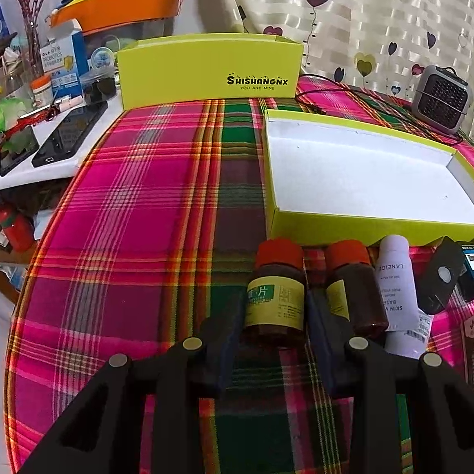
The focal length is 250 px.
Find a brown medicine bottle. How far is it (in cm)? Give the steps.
Location: (276, 288)
Opposite edges: (247, 291), (304, 293)
Apparent size = √((304 - 247)² + (293 - 291)²) = 57 px
Physical size ≈ 2.8 cm
Distance = focal length · physical size / apparent size = 250 · 2.8 / 57 = 12.3 cm
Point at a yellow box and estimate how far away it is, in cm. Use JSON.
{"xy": [190, 67], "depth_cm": 28.5}
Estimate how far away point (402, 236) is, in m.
0.164
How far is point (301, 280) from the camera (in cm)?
12.5
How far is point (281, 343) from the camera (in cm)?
11.2
